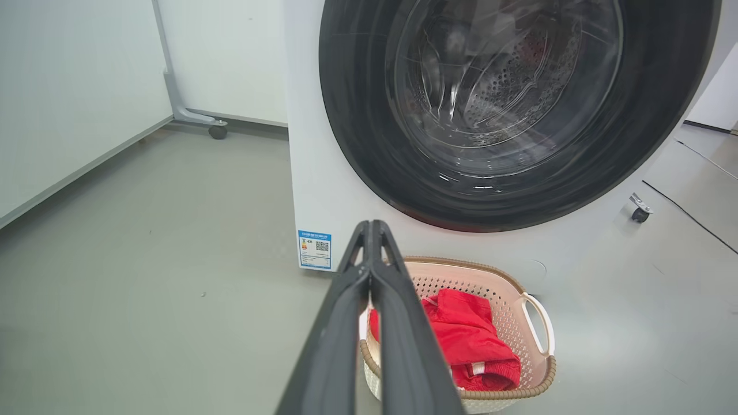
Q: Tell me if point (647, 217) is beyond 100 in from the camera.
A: no
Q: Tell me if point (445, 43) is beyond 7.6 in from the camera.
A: yes
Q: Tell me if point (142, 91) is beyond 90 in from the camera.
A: no
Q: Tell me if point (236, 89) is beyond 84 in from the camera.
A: no
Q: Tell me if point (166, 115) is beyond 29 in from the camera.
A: yes
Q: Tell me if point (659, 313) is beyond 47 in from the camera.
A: no
